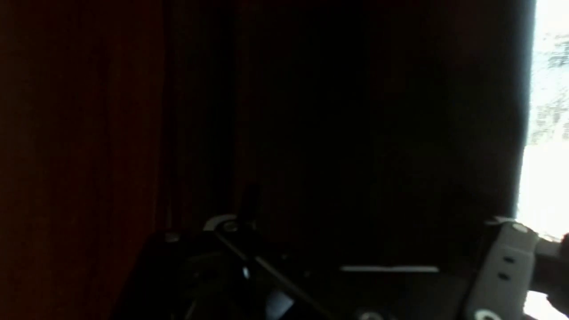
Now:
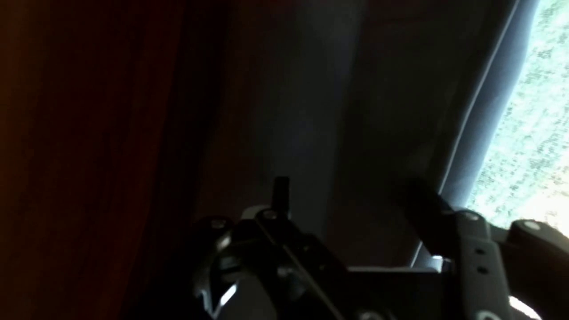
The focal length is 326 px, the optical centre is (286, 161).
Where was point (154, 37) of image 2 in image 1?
[119, 60]
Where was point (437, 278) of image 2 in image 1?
on the gripper
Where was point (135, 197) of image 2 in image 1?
[137, 236]
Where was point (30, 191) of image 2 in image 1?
[22, 259]
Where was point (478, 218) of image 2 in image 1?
on the gripper
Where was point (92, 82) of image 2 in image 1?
[66, 120]
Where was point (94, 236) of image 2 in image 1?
[103, 291]
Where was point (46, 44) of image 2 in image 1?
[8, 88]
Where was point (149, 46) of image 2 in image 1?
[116, 70]
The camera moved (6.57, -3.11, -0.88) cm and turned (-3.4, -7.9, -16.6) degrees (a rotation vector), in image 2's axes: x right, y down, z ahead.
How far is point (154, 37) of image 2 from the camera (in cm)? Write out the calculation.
Match in image 1: (119, 60)
Lens distortion: small
With the camera's turn undone = (119, 60) rotated by (3.4, 7.9, 16.6) degrees = (205, 8)
Disparity in x = 205 - 154 = 51 px
Pixels from centre = 205 - 286 = -81 px
Depth = (focal length × move right - pixels from centre × move ahead) / disparity = (326 × 6.57 - (-81) × (-0.88)) / 51 = (2141.82 - 71.28) / 51 = 2070.54 / 51 = 40.6 cm
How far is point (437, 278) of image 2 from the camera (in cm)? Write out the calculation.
Match in image 1: it moves with the camera, so can't triangulate
Depth ≈ 9.3 cm
